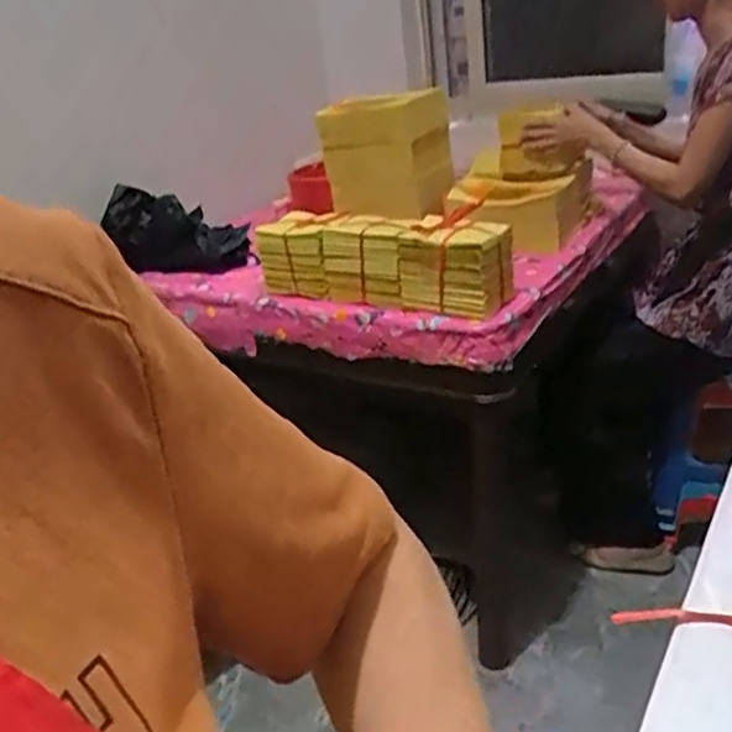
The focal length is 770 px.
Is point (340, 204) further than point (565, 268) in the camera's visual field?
Yes

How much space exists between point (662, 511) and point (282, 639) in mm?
1946

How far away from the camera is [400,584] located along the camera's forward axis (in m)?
0.333

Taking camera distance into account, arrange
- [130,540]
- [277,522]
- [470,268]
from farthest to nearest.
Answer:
[470,268]
[277,522]
[130,540]

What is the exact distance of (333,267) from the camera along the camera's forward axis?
1495 millimetres

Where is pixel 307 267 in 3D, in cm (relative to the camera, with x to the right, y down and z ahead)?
(-11.5, -19.3, 151.9)

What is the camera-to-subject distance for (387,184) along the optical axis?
168.2cm

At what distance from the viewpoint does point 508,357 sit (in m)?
1.396

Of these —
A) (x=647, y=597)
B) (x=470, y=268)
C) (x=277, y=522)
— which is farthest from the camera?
(x=647, y=597)

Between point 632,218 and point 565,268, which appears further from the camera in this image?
point 632,218

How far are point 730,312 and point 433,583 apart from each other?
4.550 ft

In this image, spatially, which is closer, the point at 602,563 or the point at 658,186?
the point at 658,186

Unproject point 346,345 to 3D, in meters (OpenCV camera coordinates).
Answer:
(-0.037, -0.040, 1.501)

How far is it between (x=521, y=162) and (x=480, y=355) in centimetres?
64.8

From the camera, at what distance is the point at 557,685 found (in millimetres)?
1680

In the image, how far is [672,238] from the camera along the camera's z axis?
1.907 m

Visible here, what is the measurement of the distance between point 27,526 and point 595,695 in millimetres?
1690

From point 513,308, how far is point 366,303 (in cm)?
27.4

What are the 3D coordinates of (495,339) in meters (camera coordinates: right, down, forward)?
(0.227, -0.047, 1.359)

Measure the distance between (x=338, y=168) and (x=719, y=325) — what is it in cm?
87.6

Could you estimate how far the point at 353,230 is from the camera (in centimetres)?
147.3

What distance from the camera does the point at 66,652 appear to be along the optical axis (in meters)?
0.182

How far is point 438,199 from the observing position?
1.597 m
